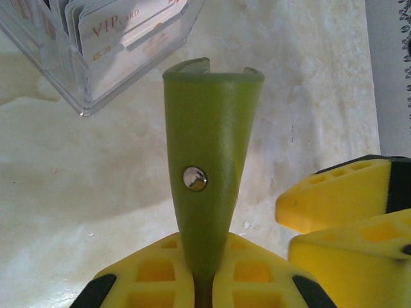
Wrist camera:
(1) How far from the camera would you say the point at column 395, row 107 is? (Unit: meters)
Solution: The depth is 0.539 meters.
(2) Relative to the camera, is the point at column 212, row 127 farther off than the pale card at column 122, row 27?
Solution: no
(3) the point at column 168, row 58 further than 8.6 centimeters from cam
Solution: yes
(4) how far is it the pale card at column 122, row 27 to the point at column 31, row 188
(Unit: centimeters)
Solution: About 9.7 centimeters apart.
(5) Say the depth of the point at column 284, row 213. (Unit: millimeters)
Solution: I'd say 141 millimeters.
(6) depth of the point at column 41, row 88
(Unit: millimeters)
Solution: Somewhere near 139 millimeters.
